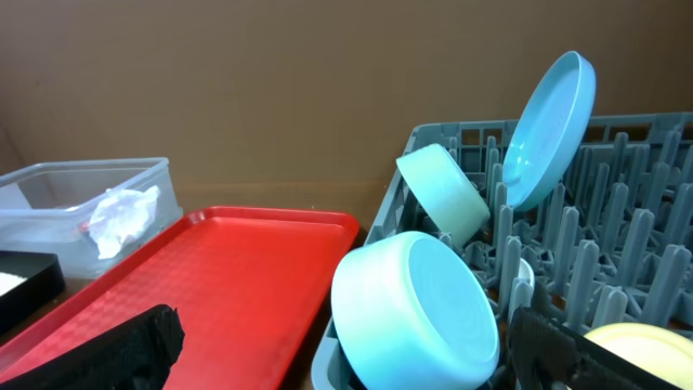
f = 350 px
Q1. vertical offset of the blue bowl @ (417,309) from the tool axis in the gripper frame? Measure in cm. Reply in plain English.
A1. Go 6.2 centimetres down.

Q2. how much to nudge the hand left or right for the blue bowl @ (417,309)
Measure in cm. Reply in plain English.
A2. Best guess: 3.9 centimetres to the right.

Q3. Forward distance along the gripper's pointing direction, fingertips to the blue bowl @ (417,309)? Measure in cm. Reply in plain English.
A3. Still 7.3 centimetres.

